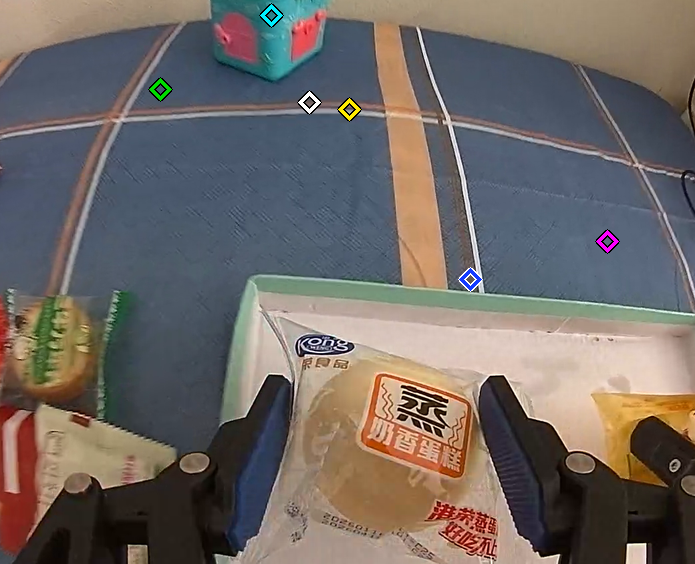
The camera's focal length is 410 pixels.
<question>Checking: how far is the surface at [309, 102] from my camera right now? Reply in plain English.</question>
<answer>It's about 0.273 m away.</answer>
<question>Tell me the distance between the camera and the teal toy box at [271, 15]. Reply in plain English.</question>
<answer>0.232 m from the camera.</answer>
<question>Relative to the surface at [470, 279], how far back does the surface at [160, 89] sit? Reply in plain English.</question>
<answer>0.046 m.</answer>
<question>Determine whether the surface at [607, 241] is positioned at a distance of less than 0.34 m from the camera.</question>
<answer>Yes</answer>
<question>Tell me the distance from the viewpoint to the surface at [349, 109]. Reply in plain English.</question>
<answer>It's roughly 0.271 m from the lens.</answer>
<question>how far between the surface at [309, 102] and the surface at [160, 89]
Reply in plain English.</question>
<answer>0.119 m</answer>
